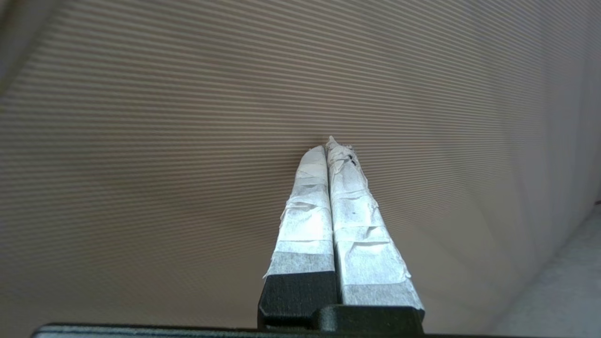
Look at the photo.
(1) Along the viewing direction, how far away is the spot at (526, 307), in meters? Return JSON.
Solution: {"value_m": 0.675}
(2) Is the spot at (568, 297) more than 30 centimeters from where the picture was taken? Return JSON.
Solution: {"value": true}
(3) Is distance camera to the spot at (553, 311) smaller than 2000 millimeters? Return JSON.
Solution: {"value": true}
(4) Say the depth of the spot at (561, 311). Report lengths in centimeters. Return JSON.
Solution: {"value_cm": 63.7}
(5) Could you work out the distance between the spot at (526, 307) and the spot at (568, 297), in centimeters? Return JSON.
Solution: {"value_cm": 8.1}
